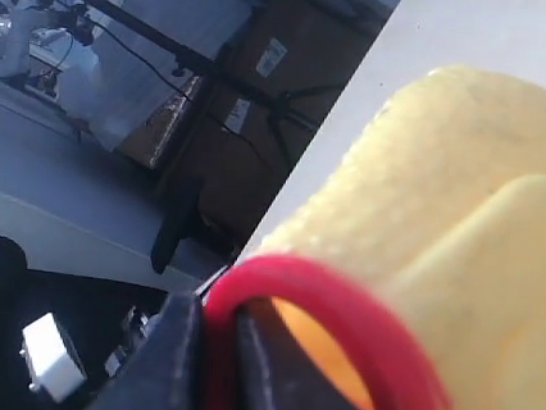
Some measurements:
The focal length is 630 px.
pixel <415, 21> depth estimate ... 79.9 cm
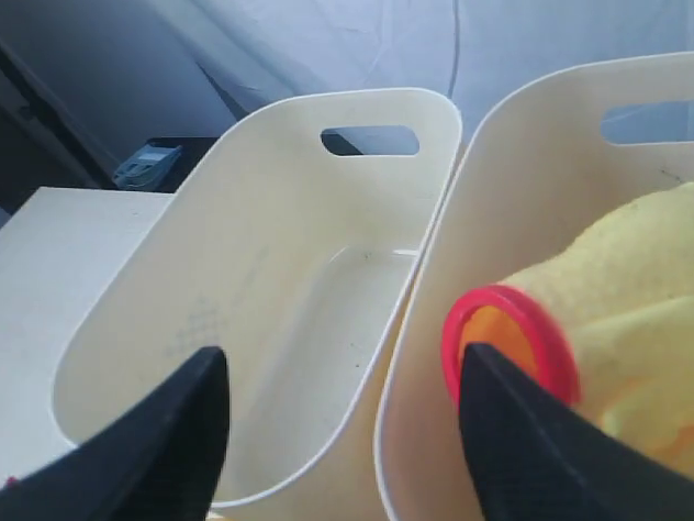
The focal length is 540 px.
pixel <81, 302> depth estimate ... 56.8 cm
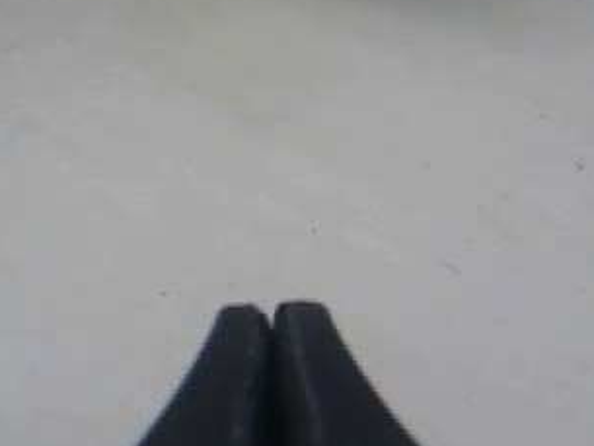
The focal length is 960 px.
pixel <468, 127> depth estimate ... 50.6 cm
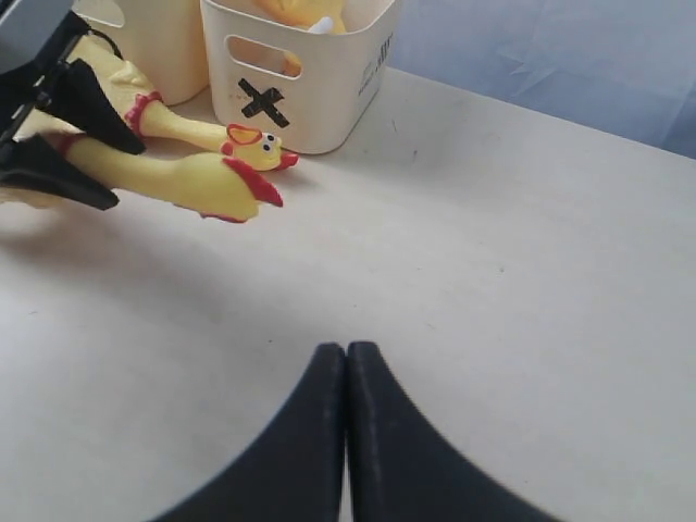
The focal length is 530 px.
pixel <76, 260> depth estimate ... 44.5 cm
